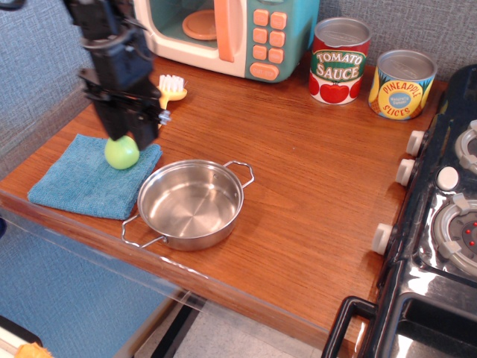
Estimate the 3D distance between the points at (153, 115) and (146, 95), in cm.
2.1
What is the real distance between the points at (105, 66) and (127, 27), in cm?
3.8
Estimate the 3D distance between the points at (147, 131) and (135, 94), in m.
0.049
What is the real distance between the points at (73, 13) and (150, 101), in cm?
9.4
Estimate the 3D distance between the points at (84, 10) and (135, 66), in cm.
6.5
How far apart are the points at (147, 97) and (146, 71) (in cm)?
4.1
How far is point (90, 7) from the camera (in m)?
0.355
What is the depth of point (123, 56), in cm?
38.9
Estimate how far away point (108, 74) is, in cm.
39.4
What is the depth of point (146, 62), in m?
0.415
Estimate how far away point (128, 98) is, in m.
0.423
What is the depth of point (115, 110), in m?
0.450
